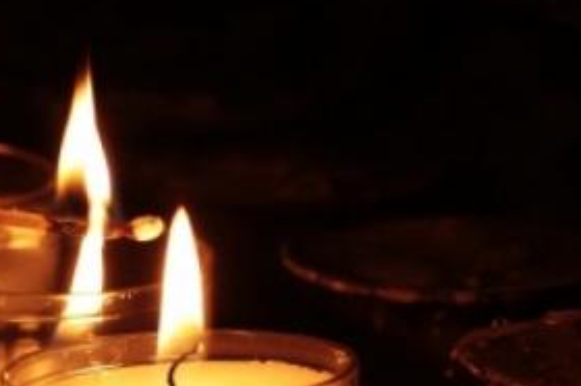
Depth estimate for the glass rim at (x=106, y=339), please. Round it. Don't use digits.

Twenty-one inches

